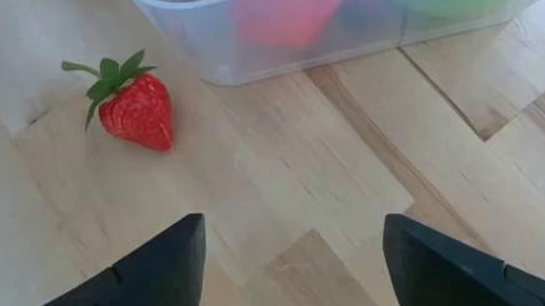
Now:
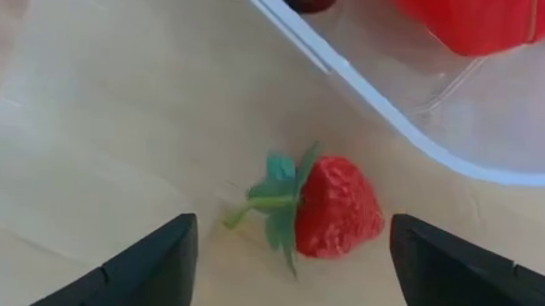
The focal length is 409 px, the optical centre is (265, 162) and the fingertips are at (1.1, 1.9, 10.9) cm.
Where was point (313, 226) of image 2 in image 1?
[113, 111]
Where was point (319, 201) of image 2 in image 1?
[124, 100]
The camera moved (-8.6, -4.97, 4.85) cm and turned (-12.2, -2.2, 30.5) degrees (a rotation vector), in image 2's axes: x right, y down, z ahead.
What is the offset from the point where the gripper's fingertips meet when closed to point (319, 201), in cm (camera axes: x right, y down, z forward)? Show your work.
Match in image 1: (124, 100)
Lens distortion: small
Corrected for the turn = (124, 100) rotated by (12.2, 2.2, -30.5) degrees = (101, 92)
Disparity in x = 101 - 319 = -218 px
Pixels from centre = 101 - 265 = -164 px
Depth = (focal length * move right - pixels from centre * move ahead) / disparity = (409 * (-8.6) - (-164) * 4.85) / (-218) = (-3517.4 - (-795.4)) / (-218) = -2722 / (-218) = 12.5 cm
Right of the camera = (x - centre x) * depth / focal length = (319 - 265) * 12.5 / 409 = 1.7 cm
Down from the camera = (y - centre y) * depth / focal length = (201 - 162) * 12.5 / 409 = 1.2 cm
Offset = (right, down, depth) - fingertips = (1.7, 1.2, 12.5) - (1.1, 1.9, 10.9) = (0.6, -0.7, 1.6) cm
If I closed now, would that point be between the fingertips? no
